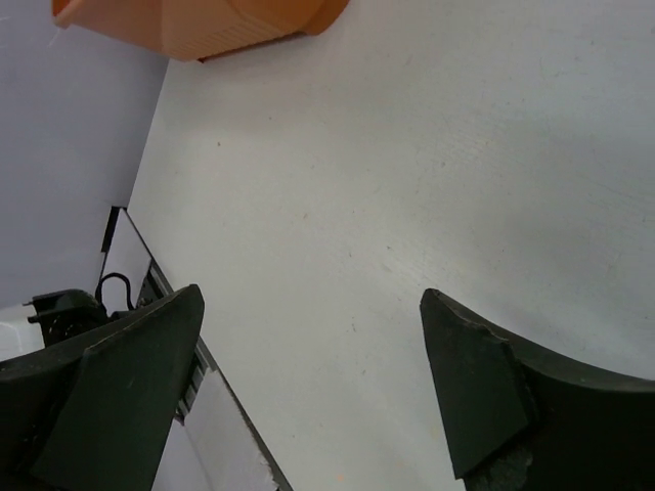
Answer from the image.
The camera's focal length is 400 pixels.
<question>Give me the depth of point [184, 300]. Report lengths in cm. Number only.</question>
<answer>12.9</answer>
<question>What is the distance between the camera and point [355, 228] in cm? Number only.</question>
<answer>31.7</answer>
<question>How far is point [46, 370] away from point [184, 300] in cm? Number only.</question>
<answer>5.9</answer>
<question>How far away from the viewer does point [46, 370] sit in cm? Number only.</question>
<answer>7.1</answer>
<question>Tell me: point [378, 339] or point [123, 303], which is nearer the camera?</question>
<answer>point [378, 339]</answer>
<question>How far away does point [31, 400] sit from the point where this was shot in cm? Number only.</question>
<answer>6.3</answer>
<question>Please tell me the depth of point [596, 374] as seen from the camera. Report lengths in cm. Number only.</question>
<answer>7.2</answer>
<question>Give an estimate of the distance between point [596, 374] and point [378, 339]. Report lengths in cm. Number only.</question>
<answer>22.3</answer>
